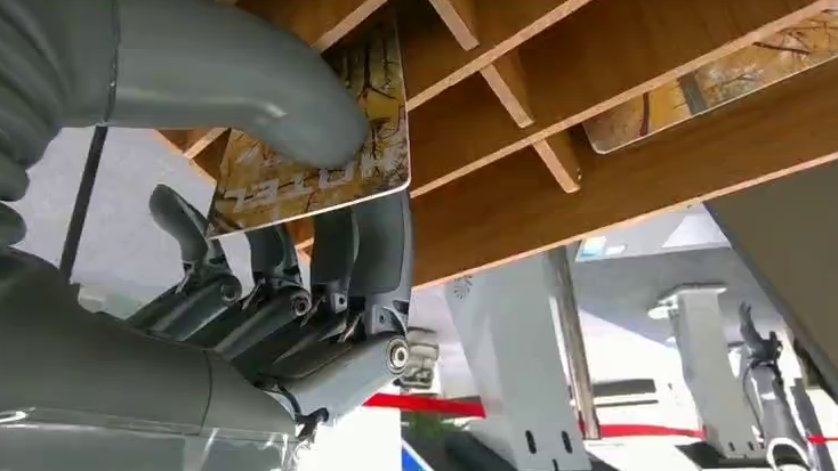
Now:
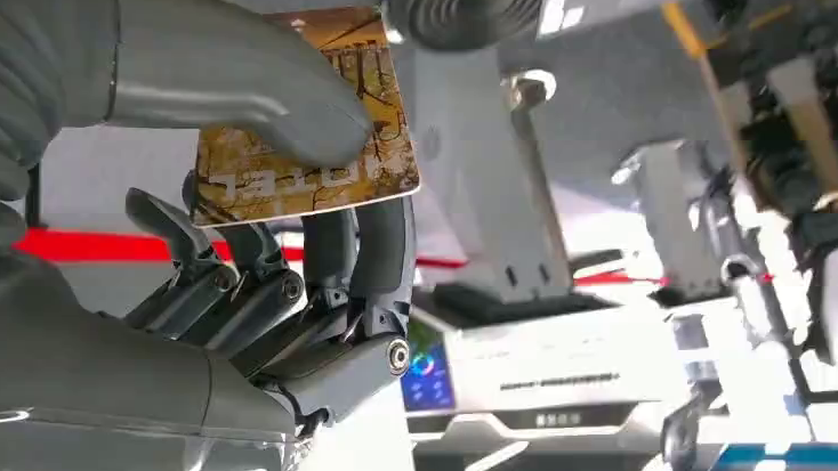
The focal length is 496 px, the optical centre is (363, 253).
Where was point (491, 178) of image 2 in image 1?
[520, 329]
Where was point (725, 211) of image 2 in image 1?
[772, 385]
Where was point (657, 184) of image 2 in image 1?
[695, 330]
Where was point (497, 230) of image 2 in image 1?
[520, 387]
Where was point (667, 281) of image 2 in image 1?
[703, 434]
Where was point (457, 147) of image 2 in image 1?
[487, 293]
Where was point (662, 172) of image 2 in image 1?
[702, 318]
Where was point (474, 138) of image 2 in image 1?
[506, 285]
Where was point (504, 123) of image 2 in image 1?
[538, 272]
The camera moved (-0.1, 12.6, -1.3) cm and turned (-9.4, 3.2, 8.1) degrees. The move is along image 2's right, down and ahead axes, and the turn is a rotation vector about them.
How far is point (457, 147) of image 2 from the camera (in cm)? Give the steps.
Match in image 1: (487, 293)
Lens distortion: small
Without the rotation = (487, 293) rotated by (9.4, -3.2, -8.1) degrees = (457, 196)
Shift in y = 196 - 147 = 49 px
Pixels from centre = 196 - 253 = -57 px
Depth = (focal length * move down - pixels from centre * move ahead) / shift = (496 * 12.6 - (-57) * (-1.3)) / 49 = (6249.6 - 74.1) / 49 = 6175.5 / 49 = 126.0 cm
